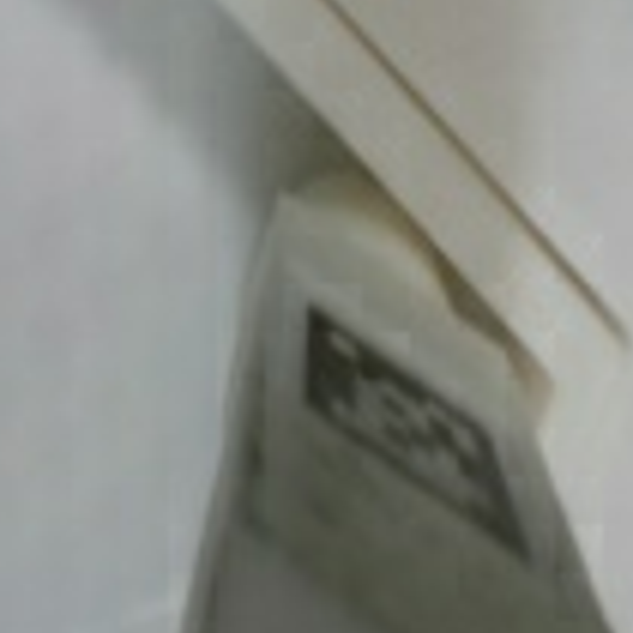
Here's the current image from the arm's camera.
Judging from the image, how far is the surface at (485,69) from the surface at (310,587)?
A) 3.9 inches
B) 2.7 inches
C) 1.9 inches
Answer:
B
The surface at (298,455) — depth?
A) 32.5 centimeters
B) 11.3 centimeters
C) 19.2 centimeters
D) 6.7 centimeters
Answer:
D
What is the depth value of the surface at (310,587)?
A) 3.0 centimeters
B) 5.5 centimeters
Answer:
B
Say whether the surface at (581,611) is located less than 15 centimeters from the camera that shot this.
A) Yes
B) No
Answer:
A
